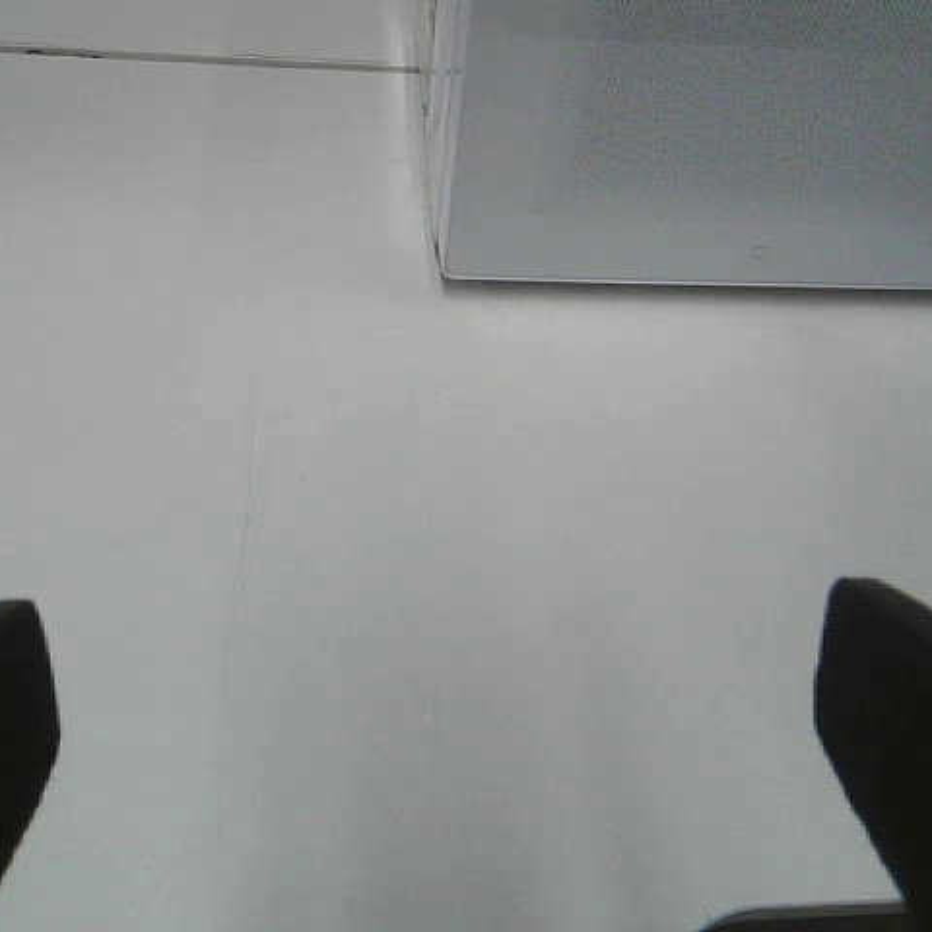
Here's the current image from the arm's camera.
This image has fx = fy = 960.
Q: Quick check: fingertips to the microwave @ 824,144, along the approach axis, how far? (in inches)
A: 14.5
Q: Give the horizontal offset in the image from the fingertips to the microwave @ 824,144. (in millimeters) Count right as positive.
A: 183
